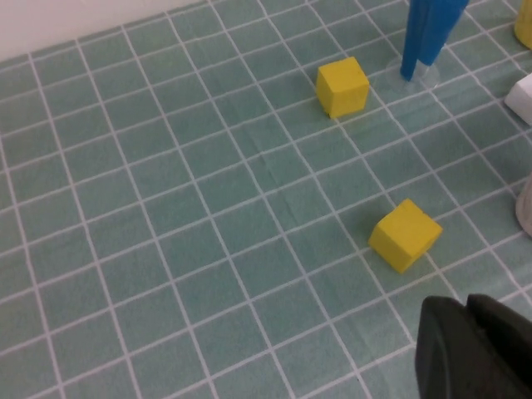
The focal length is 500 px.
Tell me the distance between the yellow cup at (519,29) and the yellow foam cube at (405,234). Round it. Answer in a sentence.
The yellow cup at (519,29) and the yellow foam cube at (405,234) sit about 31 centimeters from each other.
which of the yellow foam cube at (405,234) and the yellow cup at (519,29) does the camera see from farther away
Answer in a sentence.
Between the yellow foam cube at (405,234) and the yellow cup at (519,29), the greater distance from the camera belongs to the yellow cup.
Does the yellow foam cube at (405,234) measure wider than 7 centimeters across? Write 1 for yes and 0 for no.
0
